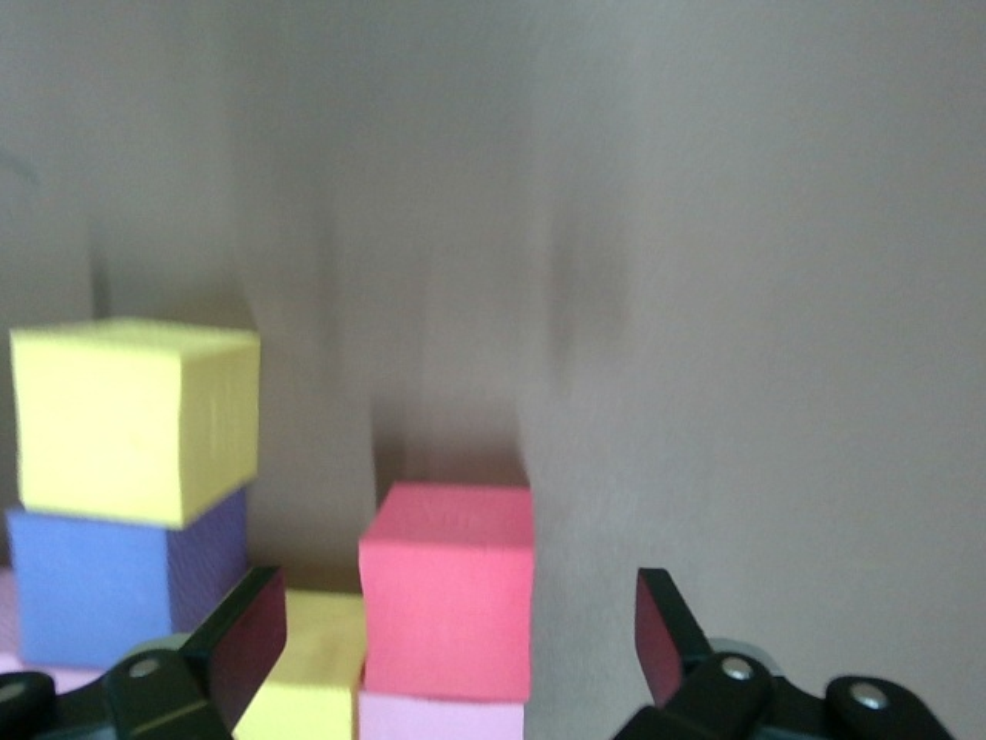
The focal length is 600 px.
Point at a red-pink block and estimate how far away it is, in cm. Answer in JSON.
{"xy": [447, 551], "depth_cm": 19.6}
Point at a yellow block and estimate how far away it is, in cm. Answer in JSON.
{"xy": [305, 700], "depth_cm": 21.3}
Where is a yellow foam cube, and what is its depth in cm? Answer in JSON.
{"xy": [134, 407], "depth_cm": 20.0}
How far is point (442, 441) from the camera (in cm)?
25.8
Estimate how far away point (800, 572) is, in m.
0.263
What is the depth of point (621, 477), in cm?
25.8
